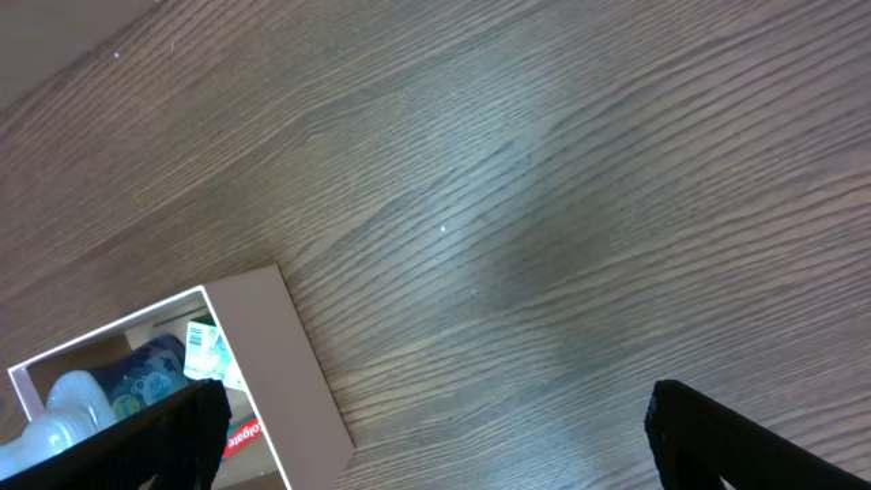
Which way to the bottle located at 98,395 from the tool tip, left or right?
Left.
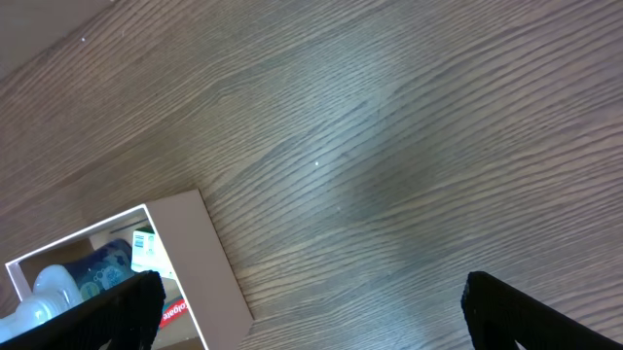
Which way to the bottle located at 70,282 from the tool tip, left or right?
Left.
